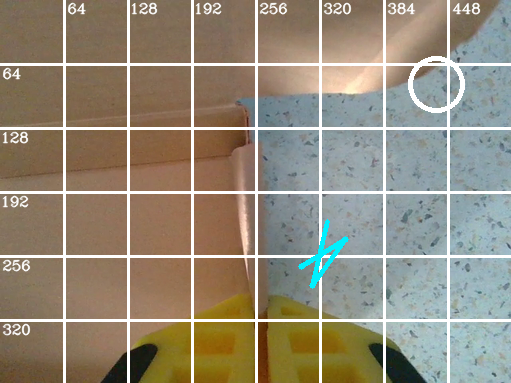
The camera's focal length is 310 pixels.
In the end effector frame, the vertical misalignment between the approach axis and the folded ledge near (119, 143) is 41 millimeters up.
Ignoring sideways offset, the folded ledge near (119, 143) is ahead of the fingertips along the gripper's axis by 34 millimeters.
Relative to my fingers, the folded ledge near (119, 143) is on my left.
